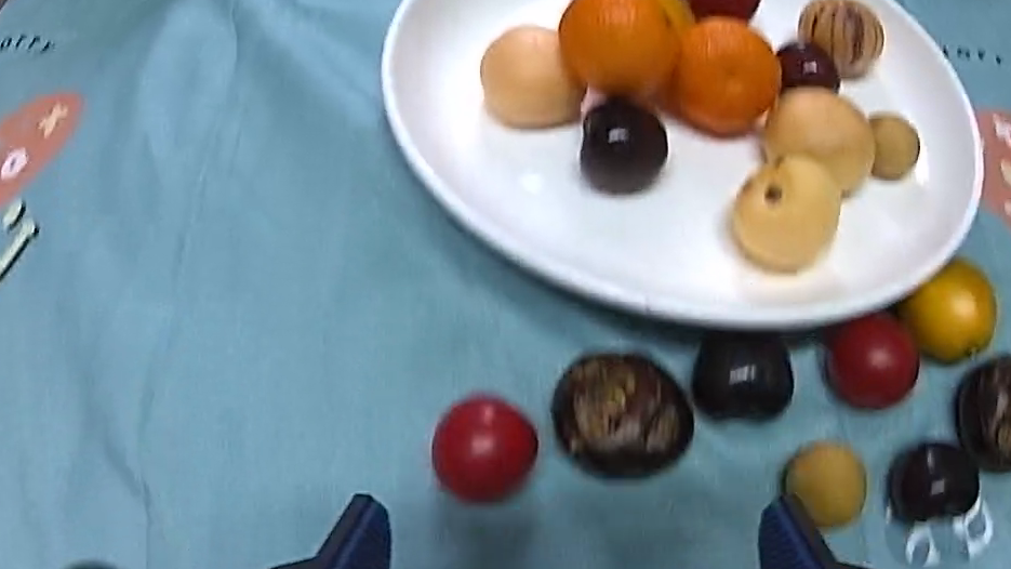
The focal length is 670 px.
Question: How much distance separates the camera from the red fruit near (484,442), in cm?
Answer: 18.0 cm

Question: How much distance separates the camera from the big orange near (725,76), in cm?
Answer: 23.3 cm

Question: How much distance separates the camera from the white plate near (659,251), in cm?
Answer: 23.2 cm

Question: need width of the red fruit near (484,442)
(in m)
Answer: 0.030 m

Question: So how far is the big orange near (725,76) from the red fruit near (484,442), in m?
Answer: 0.160 m

